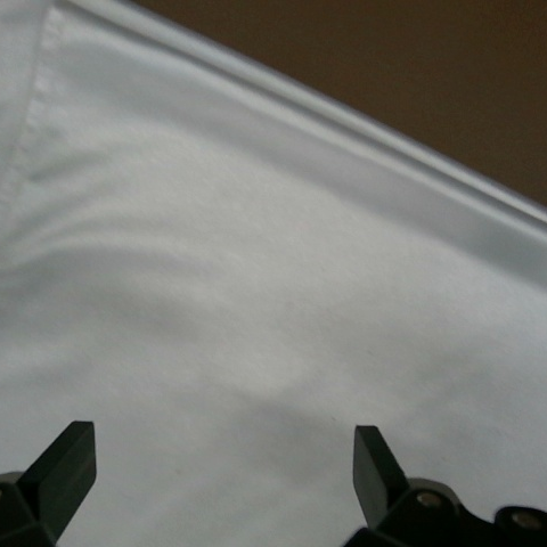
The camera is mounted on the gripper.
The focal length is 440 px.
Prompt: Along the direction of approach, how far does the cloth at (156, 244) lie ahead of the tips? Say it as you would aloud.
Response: ten centimetres

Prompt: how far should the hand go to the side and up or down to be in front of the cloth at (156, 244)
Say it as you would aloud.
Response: five centimetres to the left, seven centimetres up

